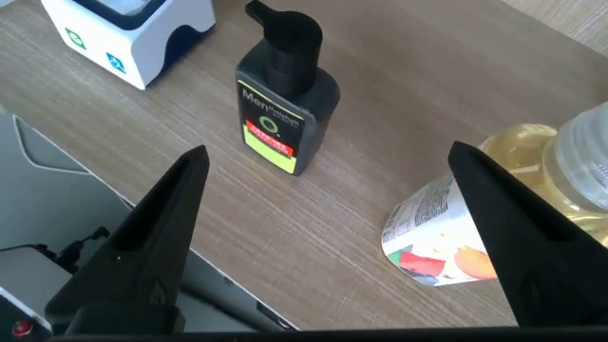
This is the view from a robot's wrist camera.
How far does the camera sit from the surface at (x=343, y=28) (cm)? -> About 34.7 cm.
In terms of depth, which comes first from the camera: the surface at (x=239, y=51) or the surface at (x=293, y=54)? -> the surface at (x=293, y=54)
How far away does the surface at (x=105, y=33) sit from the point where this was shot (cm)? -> Looks like 25.8 cm.
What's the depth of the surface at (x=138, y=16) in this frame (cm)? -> About 26.6 cm.
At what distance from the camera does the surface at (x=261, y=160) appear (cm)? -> I'd estimate 29.0 cm.
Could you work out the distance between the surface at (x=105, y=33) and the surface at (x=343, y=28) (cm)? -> Roughly 23.4 cm in a straight line.
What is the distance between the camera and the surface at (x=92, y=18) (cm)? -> Around 25.4 cm.
